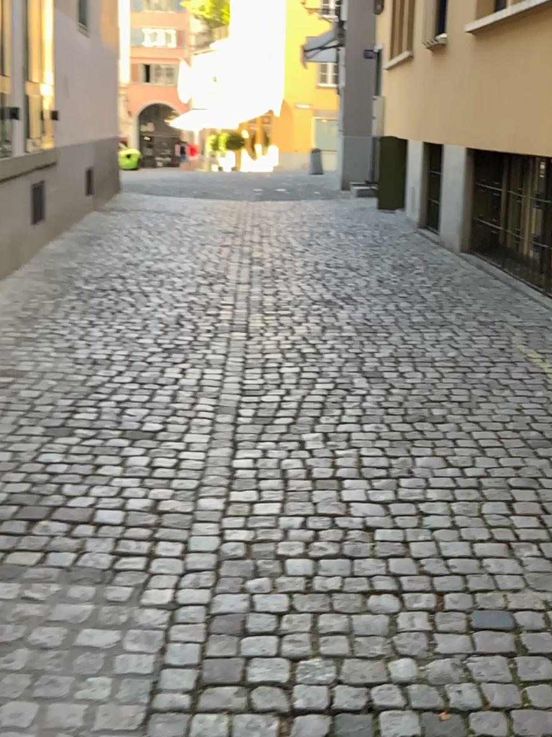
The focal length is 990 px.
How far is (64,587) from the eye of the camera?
2.75 metres

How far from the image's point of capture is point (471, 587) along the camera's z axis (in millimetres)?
2749

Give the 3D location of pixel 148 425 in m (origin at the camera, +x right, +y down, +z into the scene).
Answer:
(-0.52, 0.23, 4.12)

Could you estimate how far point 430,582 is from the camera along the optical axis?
9.13 ft

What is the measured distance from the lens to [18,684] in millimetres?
2300

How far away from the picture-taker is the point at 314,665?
2384 mm

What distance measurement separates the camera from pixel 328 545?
3.03 metres

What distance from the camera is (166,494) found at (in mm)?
3415

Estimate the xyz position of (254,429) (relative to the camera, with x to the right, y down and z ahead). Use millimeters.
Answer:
(-86, 247, 4084)

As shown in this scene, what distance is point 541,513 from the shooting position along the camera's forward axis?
323 cm

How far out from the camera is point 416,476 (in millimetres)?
3566
